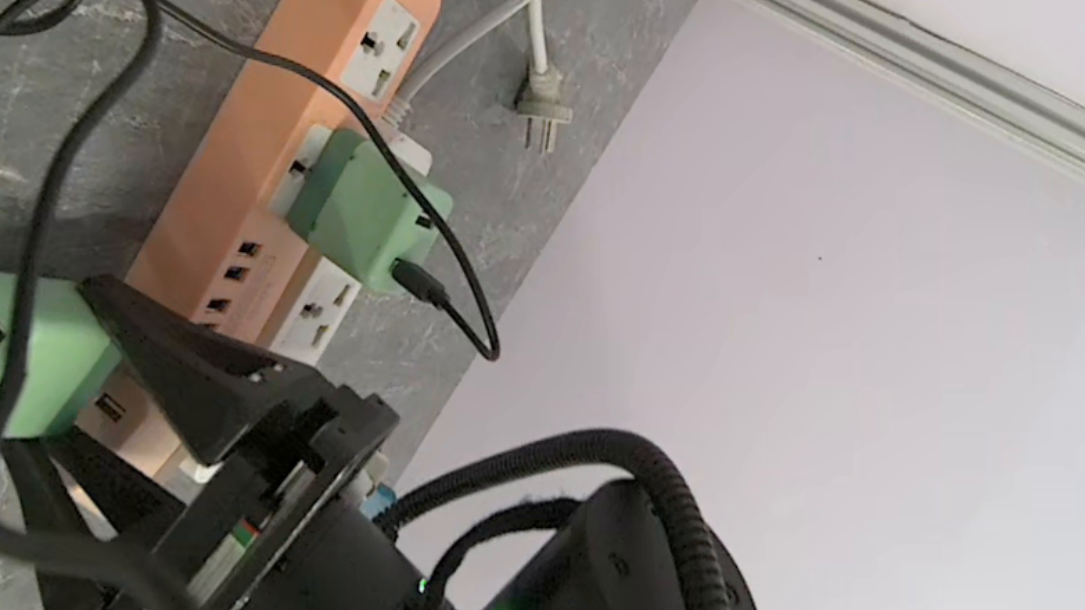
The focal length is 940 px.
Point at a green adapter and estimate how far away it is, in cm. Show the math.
Location: (355, 212)
Edge pixels: (312, 168), (416, 257)
Span in the image = sqrt((416 - 312)^2 + (257 - 168)^2) = 137 px
Physical span ≈ 4.9 cm
Depth = focal length * physical span / span in the image = 940 * 4.9 / 137 = 33.6 cm
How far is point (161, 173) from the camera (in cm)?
32.2
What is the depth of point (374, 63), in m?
0.344
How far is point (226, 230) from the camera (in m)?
0.324
